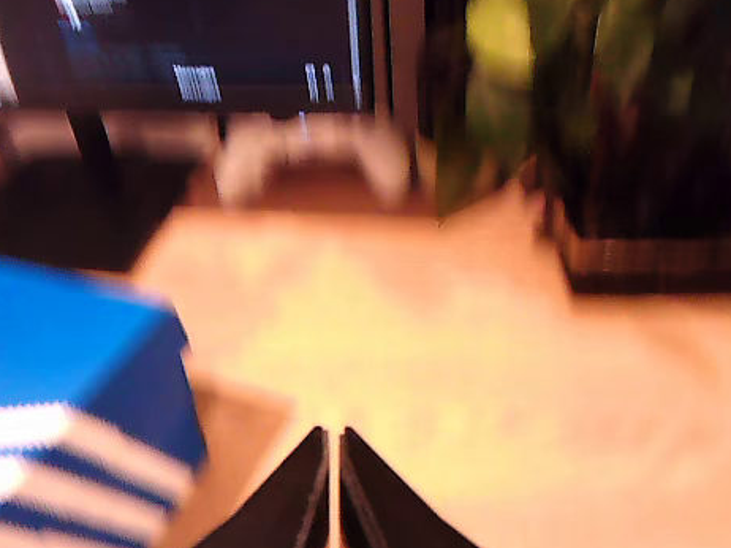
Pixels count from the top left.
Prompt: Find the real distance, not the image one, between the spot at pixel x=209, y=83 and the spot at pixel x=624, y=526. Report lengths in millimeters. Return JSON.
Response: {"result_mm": 341}

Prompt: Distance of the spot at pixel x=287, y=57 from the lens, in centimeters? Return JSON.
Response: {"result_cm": 43.1}

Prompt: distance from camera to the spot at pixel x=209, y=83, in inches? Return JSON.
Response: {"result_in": 17.7}

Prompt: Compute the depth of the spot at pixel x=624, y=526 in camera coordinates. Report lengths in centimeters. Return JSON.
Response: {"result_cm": 34.8}

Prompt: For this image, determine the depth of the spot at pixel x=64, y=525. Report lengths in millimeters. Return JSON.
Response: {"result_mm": 283}

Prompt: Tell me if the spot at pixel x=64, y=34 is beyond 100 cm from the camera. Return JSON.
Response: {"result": false}

